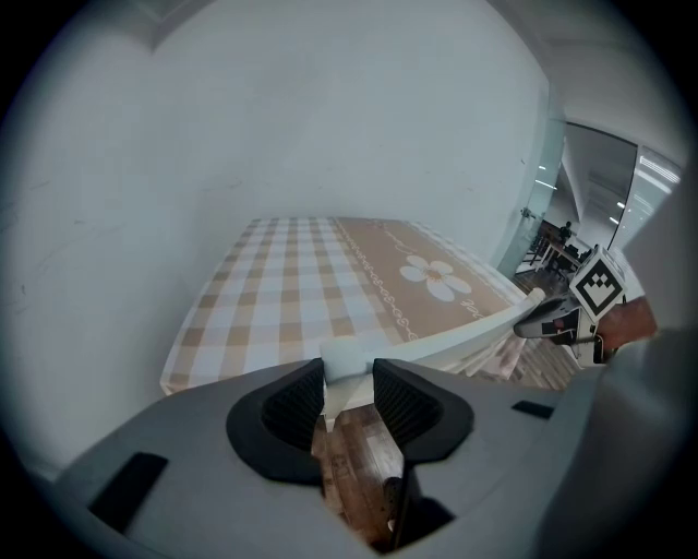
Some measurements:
Given the spot at pixel (416, 204) and the spot at pixel (304, 240), return the one farther from the camera. Reply in plain English. -> Between the spot at pixel (416, 204) and the spot at pixel (304, 240), the object deeper in the scene is the spot at pixel (416, 204).
Given the spot at pixel (416, 242) and the spot at pixel (468, 302), return the one farther from the camera. Reply in plain English. -> Between the spot at pixel (416, 242) and the spot at pixel (468, 302), the object deeper in the scene is the spot at pixel (416, 242).
Given the spot at pixel (461, 187) and the spot at pixel (417, 242), return the one farther from the camera. Reply in plain English. -> Between the spot at pixel (461, 187) and the spot at pixel (417, 242), the object deeper in the scene is the spot at pixel (461, 187).
